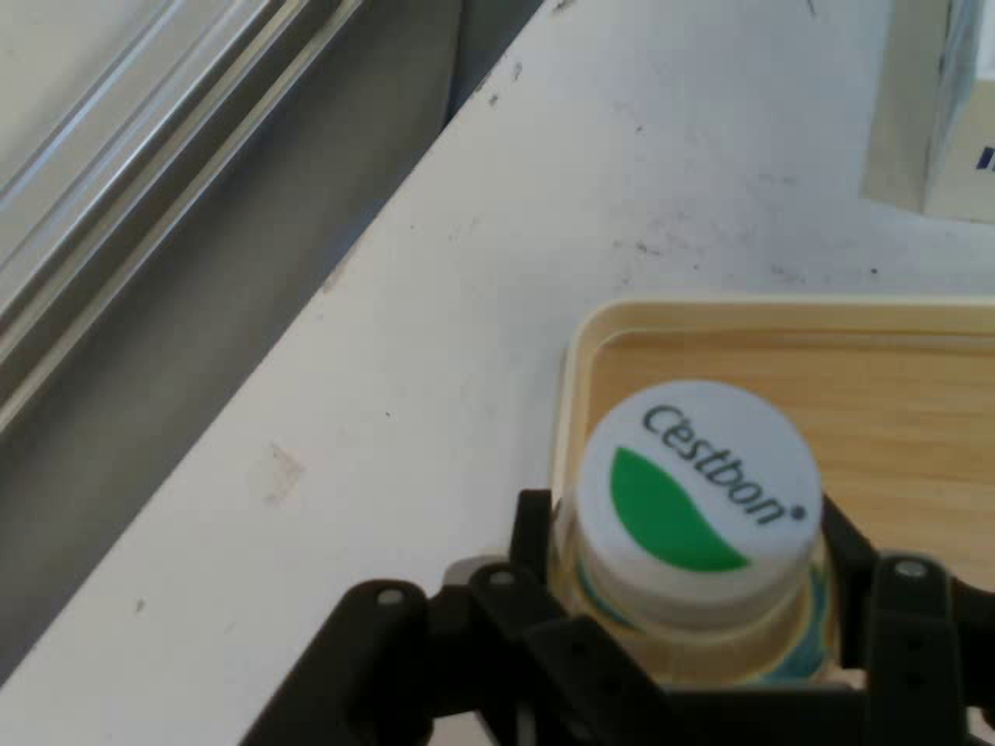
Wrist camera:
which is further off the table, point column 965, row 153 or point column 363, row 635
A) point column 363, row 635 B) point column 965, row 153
A
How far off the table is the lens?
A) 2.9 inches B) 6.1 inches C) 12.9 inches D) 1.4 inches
C
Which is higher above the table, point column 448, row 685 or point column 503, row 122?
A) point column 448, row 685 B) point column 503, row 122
A
